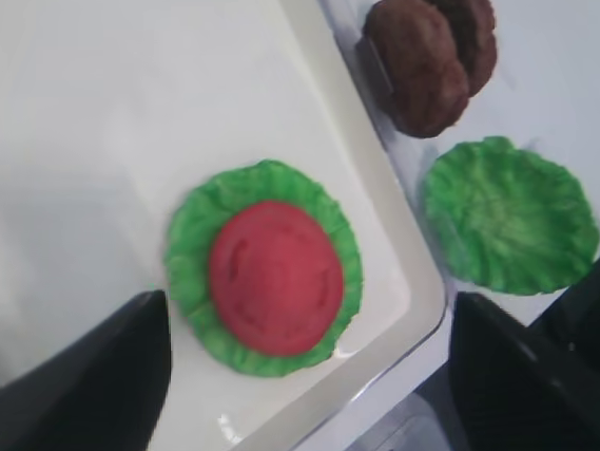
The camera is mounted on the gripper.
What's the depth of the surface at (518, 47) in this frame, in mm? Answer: 464 mm.
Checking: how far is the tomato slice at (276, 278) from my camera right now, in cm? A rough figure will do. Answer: 26 cm.
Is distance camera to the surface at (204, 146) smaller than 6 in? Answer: No.
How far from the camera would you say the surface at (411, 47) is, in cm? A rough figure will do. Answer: 30 cm.
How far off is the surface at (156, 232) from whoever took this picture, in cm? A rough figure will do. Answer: 27 cm.
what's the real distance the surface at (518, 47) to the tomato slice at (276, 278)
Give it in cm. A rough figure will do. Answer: 35 cm.
